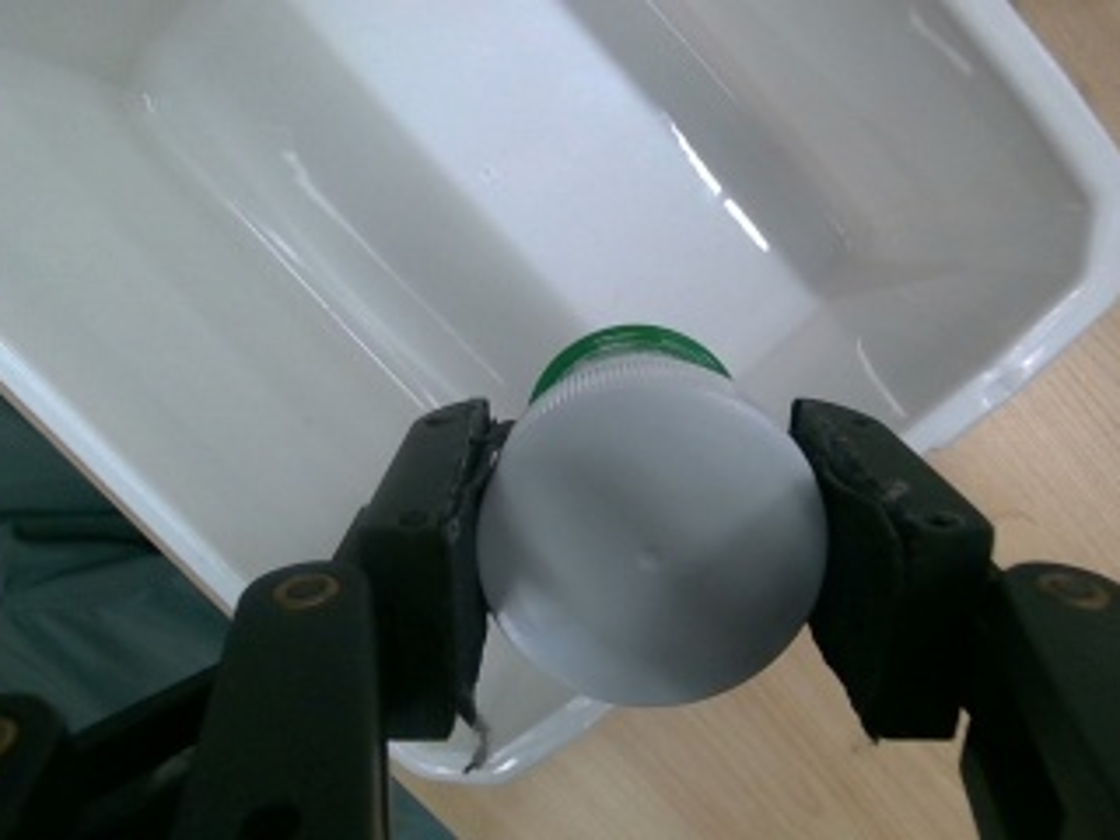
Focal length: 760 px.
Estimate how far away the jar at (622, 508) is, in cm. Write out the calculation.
Physical size ≈ 3.9 cm
Edge pixels: (525, 412), (773, 659)
Size in pixels = √((773 − 525)² + (659 − 412)²) = 350 px
Depth = focal length × physical size ÷ size in pixels = 760 × 3.9 ÷ 350 = 8.5 cm
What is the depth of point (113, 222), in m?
0.214
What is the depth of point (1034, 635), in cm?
6.1
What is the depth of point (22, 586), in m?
0.431
